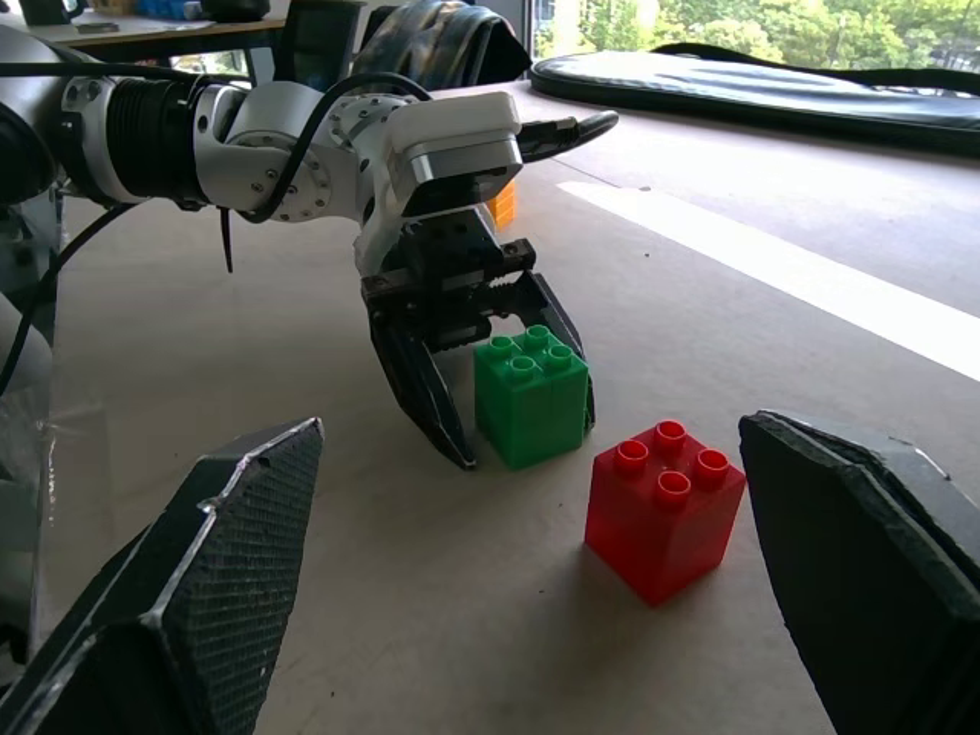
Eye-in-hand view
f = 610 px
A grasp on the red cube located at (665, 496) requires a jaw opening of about 0.047 m.
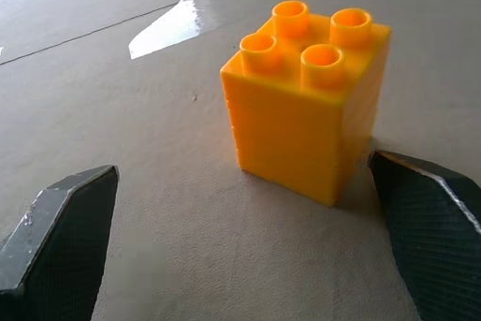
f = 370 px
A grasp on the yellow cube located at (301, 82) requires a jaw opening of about 0.039 m.
